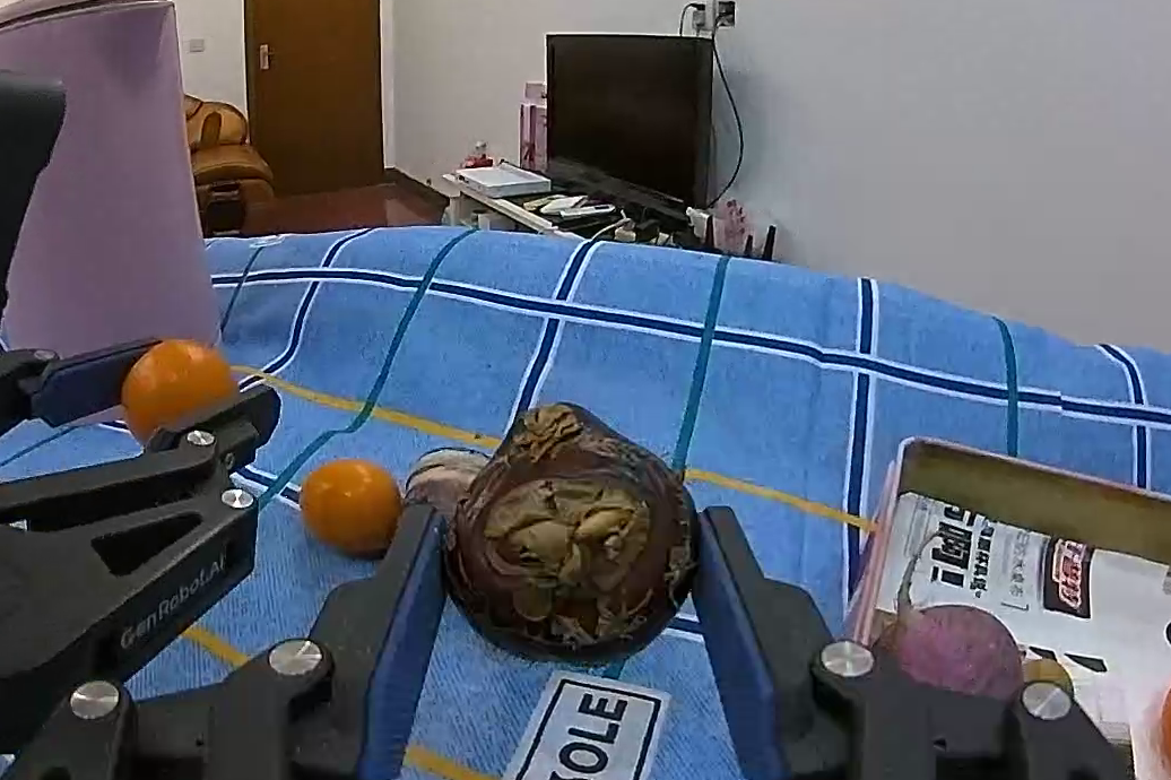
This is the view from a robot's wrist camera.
1. Seen from the camera, which direction should I sweep my arm to get from the dark brown fruit at (x=571, y=546) over to the purple fruit at (x=959, y=650): left or right?
a) right
b) left
a
2. If you trim the photo inward from its right edge, which gets cut off first, the purple fruit at (x=959, y=650) or the dark brown fruit at (x=571, y=546)?
a) the dark brown fruit
b) the purple fruit
b
